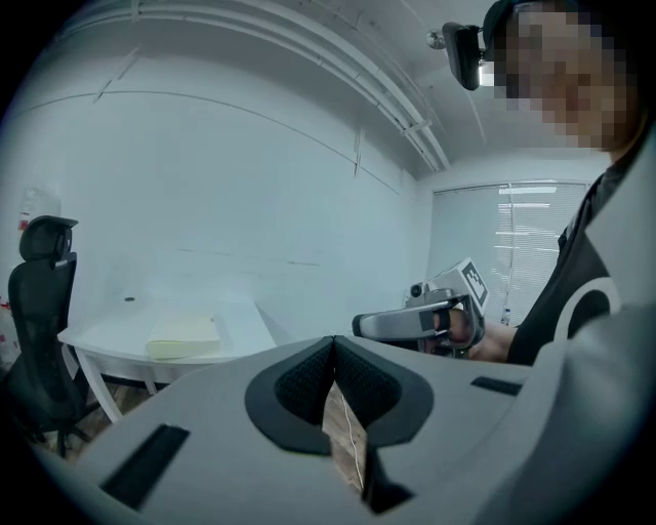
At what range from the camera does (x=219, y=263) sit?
2.893 feet

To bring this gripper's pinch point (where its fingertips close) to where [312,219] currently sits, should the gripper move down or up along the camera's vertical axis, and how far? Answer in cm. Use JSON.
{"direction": "up", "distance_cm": 38.9}

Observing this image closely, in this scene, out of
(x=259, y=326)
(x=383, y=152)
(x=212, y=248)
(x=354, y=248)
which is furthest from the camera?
(x=383, y=152)

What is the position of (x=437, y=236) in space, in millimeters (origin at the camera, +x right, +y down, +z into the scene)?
(1507, -344, 1907)

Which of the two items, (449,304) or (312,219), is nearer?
(449,304)

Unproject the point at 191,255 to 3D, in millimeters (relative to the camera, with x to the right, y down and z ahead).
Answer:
(-861, -31, 775)

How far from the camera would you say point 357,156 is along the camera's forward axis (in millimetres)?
1464

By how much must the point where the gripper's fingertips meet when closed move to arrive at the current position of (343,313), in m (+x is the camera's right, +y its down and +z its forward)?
(0.137, 0.480, 1.414)

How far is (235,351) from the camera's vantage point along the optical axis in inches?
18.51

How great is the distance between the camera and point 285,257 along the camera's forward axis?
1138 millimetres

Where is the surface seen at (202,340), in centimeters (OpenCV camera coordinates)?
(-42.0, 26.5, 39.3)

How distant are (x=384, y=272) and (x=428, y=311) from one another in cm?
179.8

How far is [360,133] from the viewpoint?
4.811 feet

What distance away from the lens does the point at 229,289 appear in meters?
0.92

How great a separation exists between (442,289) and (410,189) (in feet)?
8.16

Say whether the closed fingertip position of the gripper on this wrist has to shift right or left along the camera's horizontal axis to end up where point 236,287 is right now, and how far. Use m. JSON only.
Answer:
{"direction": "left", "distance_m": 0.640}

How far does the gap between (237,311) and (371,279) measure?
1359mm

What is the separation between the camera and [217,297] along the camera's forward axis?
88.0cm

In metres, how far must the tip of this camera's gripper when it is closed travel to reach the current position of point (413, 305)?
0.14

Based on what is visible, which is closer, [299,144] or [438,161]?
[299,144]

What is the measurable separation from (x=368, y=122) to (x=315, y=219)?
1560 millimetres

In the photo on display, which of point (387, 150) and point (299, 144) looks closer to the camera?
point (299, 144)

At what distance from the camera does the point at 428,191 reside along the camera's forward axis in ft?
6.58

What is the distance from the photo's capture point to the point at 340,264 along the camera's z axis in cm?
144.1

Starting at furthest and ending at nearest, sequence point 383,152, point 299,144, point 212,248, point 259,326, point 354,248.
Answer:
point 383,152 > point 354,248 > point 299,144 > point 212,248 > point 259,326

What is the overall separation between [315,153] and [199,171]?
3.027 feet

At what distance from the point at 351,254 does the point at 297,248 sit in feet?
1.82
